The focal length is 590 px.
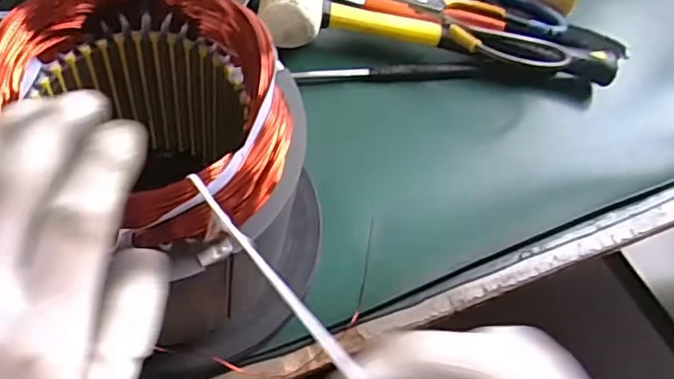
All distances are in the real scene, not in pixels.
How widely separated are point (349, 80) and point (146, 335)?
33.2 centimetres

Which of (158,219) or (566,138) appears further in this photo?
(566,138)

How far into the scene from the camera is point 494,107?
0.518 meters

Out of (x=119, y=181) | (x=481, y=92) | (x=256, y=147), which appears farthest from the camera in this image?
(x=481, y=92)

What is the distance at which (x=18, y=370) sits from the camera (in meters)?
0.154

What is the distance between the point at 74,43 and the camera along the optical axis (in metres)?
0.274

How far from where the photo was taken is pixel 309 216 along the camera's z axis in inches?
16.06

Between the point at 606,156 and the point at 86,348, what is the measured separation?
1.418 ft

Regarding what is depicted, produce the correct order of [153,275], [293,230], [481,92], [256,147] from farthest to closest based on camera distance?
1. [481,92]
2. [293,230]
3. [256,147]
4. [153,275]

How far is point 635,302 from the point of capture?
0.693 metres

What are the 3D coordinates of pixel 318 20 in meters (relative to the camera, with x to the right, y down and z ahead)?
(-0.016, -0.135, 0.468)

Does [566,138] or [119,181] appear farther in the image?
[566,138]

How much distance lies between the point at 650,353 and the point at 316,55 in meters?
0.485

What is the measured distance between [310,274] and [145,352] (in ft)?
0.650

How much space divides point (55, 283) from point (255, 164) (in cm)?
9.7

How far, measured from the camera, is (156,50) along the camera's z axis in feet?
0.958

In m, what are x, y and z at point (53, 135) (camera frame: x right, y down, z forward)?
(-0.088, -0.017, 0.171)

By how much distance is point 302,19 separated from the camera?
0.453 metres

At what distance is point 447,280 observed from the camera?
0.423 m

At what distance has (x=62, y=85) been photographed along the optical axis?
0.272 m

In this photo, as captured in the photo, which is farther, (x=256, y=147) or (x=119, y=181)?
(x=256, y=147)

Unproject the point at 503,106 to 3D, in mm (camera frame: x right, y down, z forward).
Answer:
(135, -70, 522)
